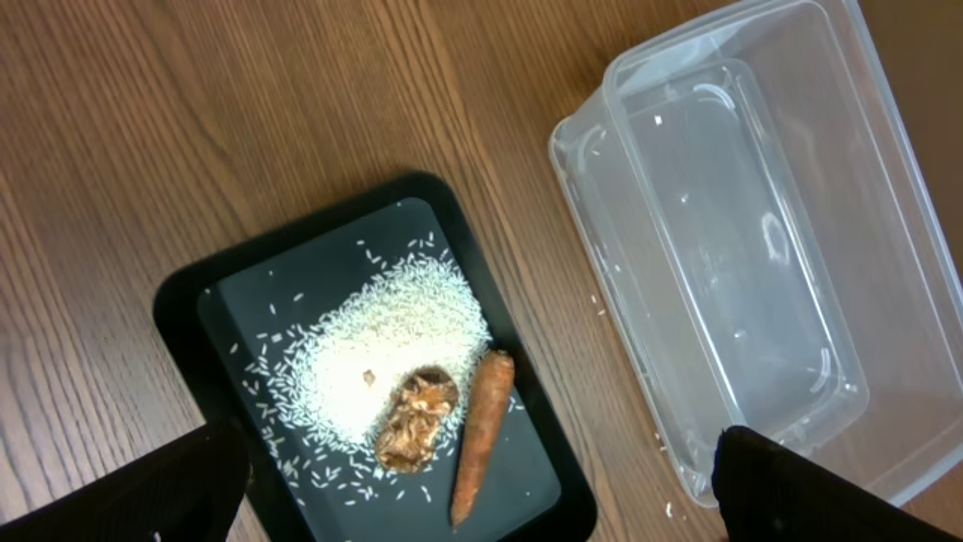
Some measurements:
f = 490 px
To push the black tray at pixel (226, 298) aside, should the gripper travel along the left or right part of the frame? left
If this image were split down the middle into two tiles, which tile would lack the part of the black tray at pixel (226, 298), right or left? right
